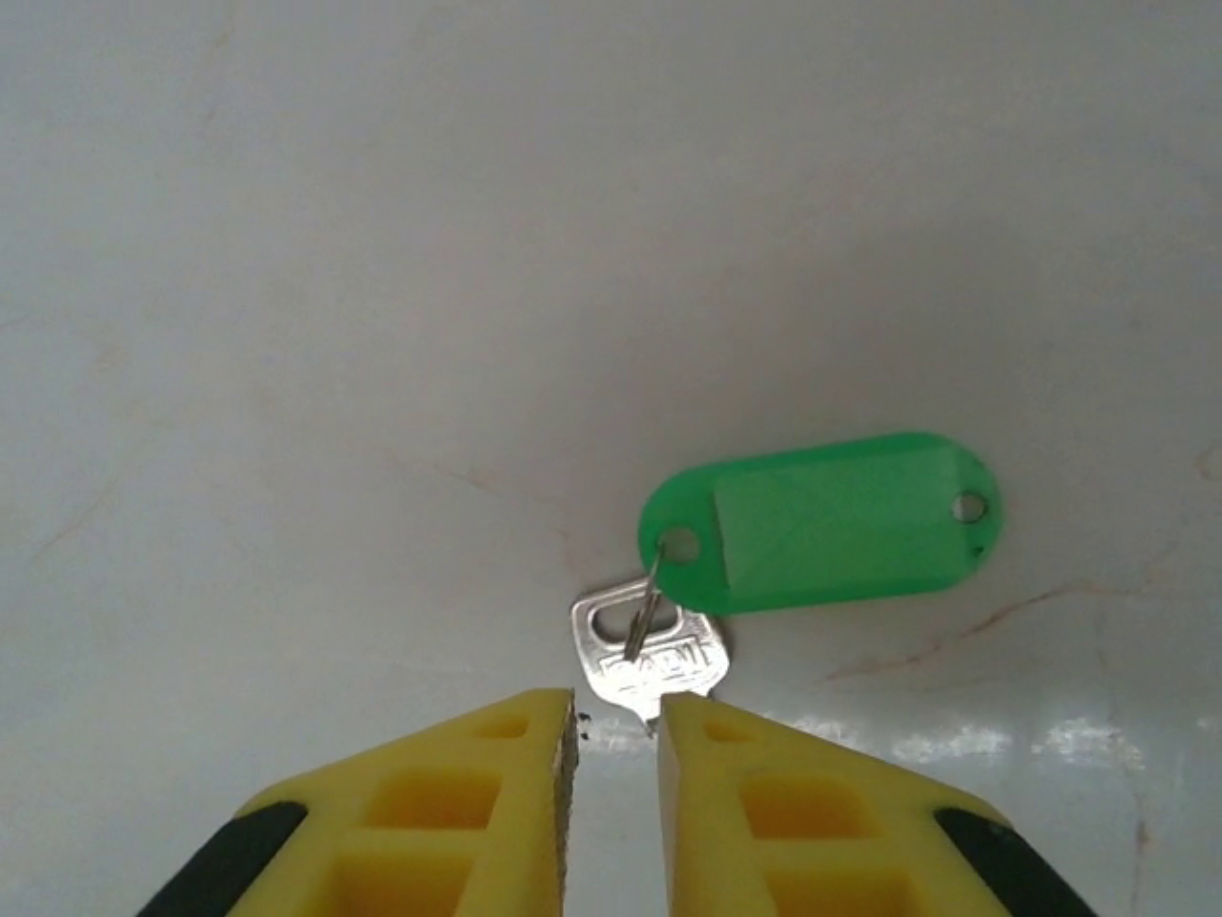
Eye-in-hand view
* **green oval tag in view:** Yep.
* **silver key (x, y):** 652,654
